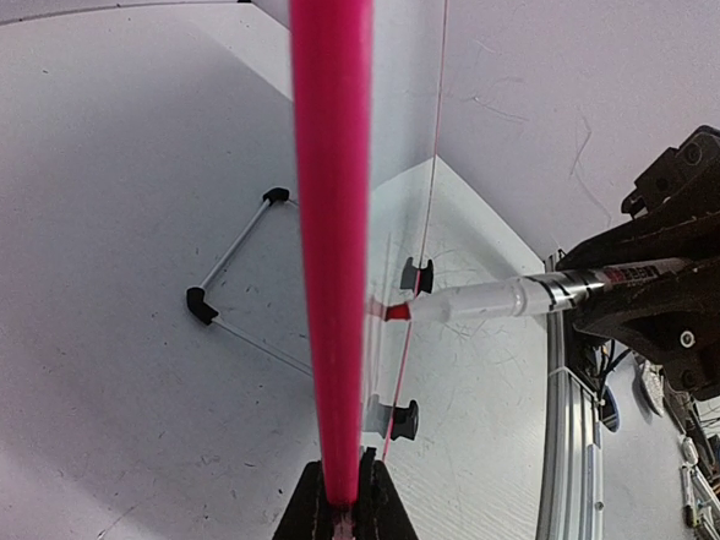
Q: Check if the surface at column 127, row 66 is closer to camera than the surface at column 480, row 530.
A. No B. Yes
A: A. No
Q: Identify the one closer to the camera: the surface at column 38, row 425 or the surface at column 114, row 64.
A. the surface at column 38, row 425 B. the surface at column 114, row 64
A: A. the surface at column 38, row 425
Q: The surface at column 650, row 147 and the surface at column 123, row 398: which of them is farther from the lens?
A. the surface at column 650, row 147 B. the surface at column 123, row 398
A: A. the surface at column 650, row 147
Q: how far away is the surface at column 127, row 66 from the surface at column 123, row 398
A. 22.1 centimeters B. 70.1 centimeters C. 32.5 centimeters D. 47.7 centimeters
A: C. 32.5 centimeters
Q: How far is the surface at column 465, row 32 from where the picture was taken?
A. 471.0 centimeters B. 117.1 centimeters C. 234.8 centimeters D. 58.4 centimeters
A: D. 58.4 centimeters
